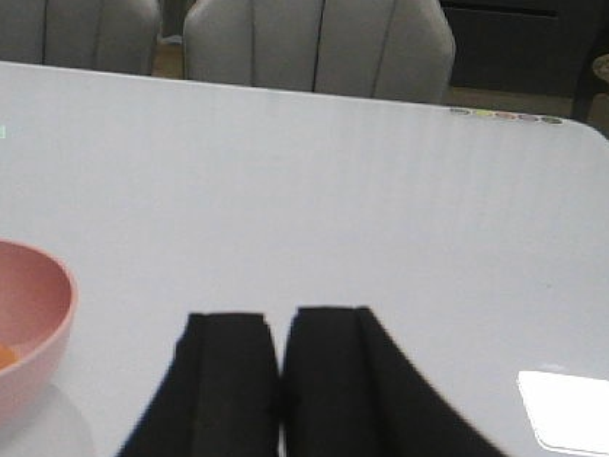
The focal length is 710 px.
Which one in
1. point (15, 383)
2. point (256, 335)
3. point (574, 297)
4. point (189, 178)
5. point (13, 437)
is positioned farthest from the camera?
point (189, 178)

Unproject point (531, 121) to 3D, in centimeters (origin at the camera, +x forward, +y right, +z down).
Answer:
(88.4, 27.5, -13.1)

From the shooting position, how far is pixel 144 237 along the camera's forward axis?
53.7 cm

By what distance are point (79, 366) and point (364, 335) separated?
1.048 feet

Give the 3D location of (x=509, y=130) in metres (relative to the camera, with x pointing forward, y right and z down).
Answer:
(0.847, 0.239, -0.115)

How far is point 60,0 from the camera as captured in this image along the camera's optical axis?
132.8 centimetres

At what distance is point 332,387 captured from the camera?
0.10 m

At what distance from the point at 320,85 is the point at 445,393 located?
0.98 m

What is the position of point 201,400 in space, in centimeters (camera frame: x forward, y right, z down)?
(9.7, -1.4, 2.3)

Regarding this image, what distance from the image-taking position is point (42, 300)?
15.26 inches

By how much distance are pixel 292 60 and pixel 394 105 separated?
18.65 inches

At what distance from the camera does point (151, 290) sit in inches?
18.71

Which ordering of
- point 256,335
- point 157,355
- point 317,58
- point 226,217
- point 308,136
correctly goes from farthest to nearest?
point 317,58 → point 308,136 → point 226,217 → point 157,355 → point 256,335

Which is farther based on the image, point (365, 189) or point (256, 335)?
point (365, 189)

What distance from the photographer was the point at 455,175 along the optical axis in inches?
27.94

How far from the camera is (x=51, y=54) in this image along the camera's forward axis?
4.469 ft

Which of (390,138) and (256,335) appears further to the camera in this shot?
(390,138)

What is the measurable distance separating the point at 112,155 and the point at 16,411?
0.37 m

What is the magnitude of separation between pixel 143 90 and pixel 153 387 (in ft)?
1.75

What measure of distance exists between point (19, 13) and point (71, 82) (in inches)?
23.63

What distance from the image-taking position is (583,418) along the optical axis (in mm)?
416

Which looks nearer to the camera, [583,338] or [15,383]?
[15,383]

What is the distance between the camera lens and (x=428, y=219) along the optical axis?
618 mm
